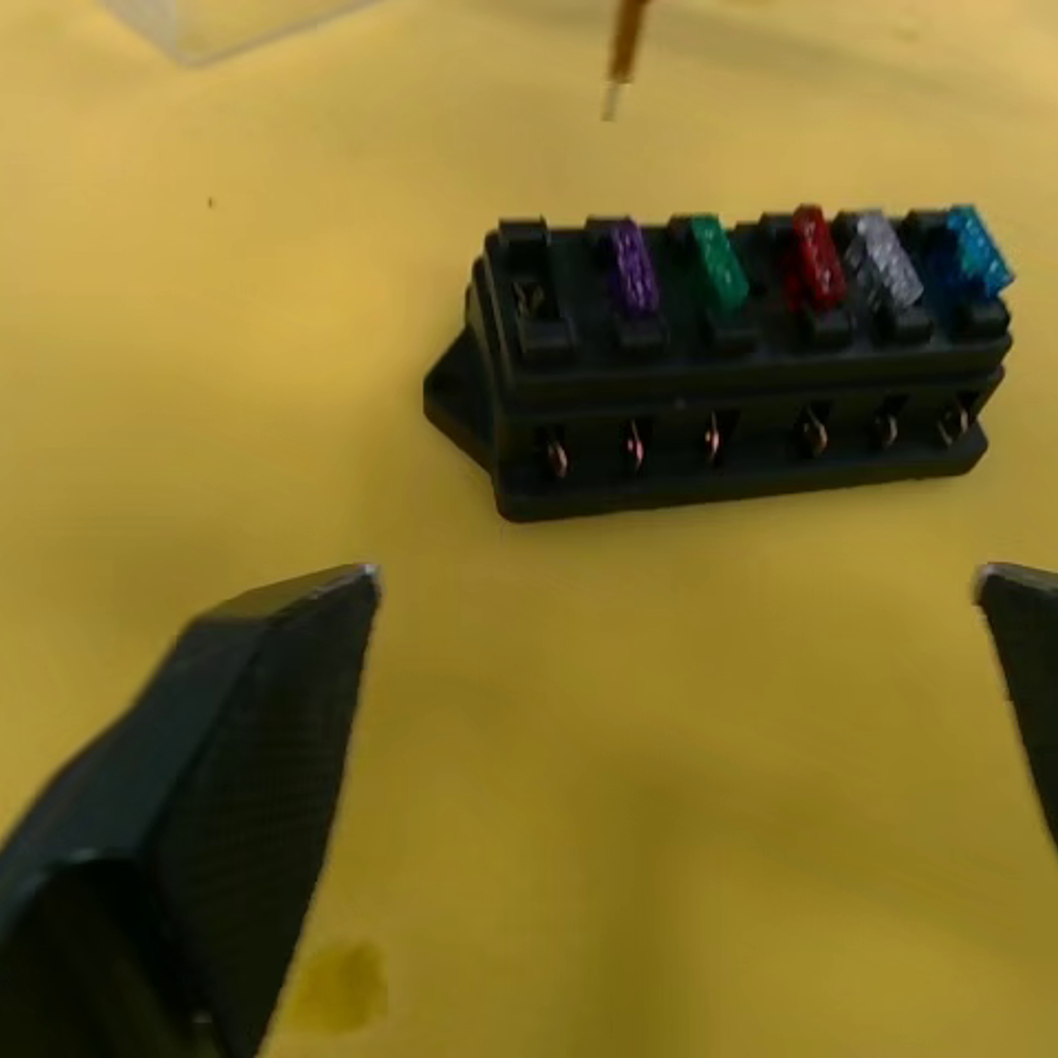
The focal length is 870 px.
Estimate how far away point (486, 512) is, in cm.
15.7
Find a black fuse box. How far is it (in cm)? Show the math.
Location: (759, 384)
Edges: (428, 374), (1009, 348)
Apparent size = √((1009 - 428)² + (374 - 348)²) = 582 px
Real size ≈ 10.3 cm
Distance = focal length · real size / apparent size = 870 · 10.3 / 582 = 15.4 cm
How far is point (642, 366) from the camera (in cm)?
13.6
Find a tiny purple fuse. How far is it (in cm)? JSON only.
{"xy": [635, 285], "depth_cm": 13.7}
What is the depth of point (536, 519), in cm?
14.7
